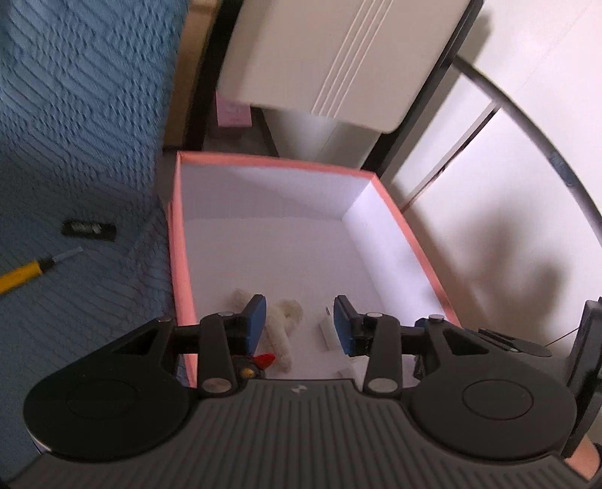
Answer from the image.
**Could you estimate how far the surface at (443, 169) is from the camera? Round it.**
About 0.45 metres.

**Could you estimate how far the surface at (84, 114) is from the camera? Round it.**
About 0.21 metres.

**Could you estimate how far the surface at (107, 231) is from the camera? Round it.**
About 0.31 metres.

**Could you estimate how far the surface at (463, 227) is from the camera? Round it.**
About 0.43 metres.

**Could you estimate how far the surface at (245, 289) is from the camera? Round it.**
About 0.36 metres.

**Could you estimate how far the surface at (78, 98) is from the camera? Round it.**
About 0.19 metres.

